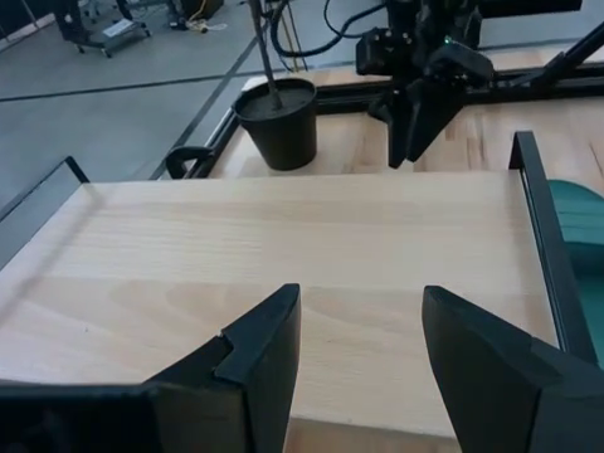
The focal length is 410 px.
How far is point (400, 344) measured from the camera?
25.4 centimetres

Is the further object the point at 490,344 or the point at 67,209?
the point at 67,209

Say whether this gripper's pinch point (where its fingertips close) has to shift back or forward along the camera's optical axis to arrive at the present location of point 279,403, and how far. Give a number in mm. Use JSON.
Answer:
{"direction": "back", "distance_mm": 30}

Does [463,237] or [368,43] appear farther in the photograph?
[368,43]

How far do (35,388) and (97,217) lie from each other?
1.161 ft

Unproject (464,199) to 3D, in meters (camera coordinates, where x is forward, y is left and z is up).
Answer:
(0.276, -0.113, 0.019)

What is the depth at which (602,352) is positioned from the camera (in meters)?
0.288

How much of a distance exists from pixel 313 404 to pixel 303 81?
0.464 m

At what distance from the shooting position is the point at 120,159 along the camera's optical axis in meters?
2.433

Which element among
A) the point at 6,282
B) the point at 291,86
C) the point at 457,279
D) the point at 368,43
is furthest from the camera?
the point at 291,86

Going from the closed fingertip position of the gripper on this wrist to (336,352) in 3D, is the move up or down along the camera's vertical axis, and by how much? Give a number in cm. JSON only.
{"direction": "down", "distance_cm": 6.1}

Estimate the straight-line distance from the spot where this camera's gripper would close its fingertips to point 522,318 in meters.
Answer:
0.140

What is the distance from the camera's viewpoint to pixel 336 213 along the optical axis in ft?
0.963

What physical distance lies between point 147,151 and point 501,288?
2474mm

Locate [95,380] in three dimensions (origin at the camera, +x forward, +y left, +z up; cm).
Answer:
(23.6, 11.7, -8.8)

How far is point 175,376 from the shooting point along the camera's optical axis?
6.1 centimetres

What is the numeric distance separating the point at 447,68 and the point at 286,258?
0.240 m

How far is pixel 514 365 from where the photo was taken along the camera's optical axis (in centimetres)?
6.2

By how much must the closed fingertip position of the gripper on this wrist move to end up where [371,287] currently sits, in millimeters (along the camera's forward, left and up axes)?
(131, -25, -16)

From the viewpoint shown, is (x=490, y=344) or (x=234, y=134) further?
(x=234, y=134)

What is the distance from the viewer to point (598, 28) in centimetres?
52.7

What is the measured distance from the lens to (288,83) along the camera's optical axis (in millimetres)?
592

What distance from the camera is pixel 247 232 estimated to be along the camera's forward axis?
299 mm

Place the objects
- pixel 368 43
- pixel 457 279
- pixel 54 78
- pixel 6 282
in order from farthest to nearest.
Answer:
1. pixel 54 78
2. pixel 368 43
3. pixel 6 282
4. pixel 457 279

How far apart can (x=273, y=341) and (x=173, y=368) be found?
0.69 inches

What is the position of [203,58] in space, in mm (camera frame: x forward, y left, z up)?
(3331, 791, 1352)

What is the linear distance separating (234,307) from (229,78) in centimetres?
295.6
